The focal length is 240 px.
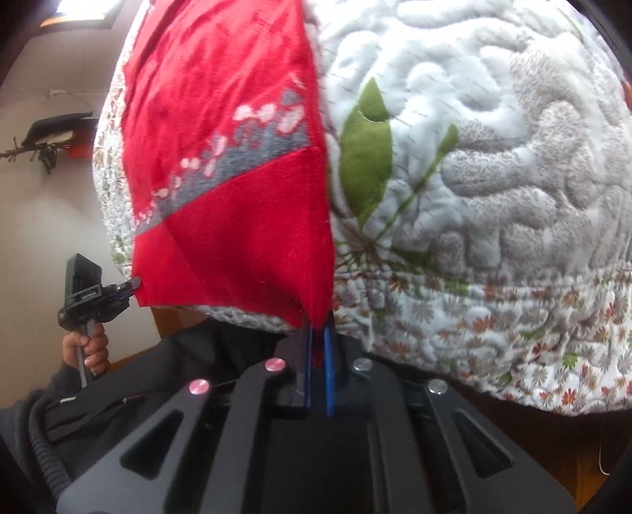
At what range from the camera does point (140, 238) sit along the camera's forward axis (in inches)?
12.21

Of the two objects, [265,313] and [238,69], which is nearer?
[238,69]

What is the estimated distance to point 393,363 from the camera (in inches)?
6.66

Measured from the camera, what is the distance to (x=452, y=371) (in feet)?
0.461

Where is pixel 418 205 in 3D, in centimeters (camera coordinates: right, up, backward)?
(3.9, 2.1, -8.7)

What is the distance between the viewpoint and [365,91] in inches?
2.89

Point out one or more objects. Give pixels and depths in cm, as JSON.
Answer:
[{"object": "bedspread", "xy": [474, 157], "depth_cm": 6.5}]

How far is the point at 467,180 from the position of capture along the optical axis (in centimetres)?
7.0

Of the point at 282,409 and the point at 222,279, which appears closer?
the point at 282,409

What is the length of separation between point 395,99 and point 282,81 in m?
0.052

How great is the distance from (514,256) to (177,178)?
0.228 meters

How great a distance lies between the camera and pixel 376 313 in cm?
14.5

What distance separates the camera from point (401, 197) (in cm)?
8.8

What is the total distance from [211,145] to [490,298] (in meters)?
0.177

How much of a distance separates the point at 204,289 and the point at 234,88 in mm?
203

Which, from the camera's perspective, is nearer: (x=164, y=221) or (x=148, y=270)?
(x=164, y=221)

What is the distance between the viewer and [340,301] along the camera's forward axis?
157 mm

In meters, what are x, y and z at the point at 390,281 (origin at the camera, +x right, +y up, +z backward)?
(0.039, -0.012, -0.124)
